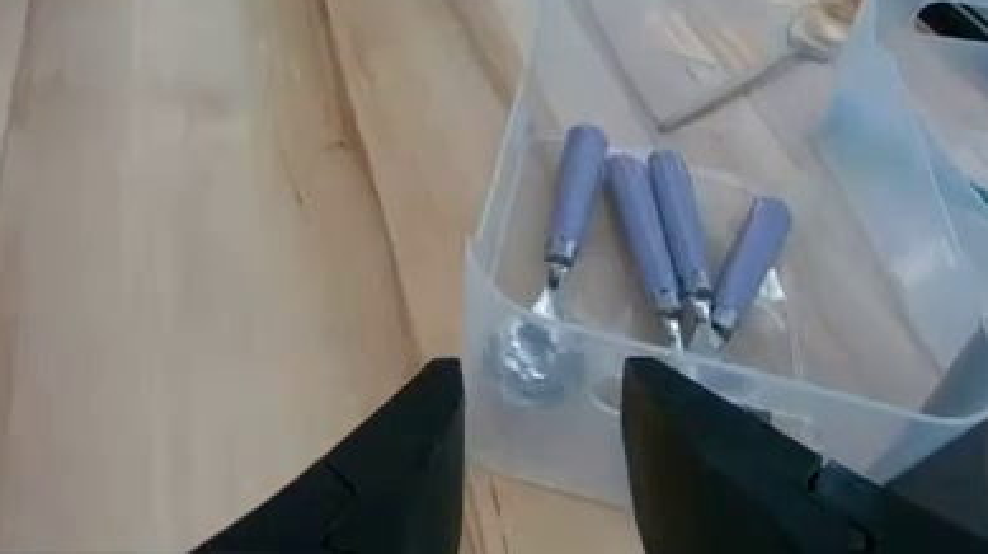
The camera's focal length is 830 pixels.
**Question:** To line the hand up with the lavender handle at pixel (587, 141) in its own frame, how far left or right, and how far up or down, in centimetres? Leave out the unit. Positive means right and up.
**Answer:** [4, -3]

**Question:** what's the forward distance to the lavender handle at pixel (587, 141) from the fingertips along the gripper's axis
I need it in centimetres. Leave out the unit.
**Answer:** 26

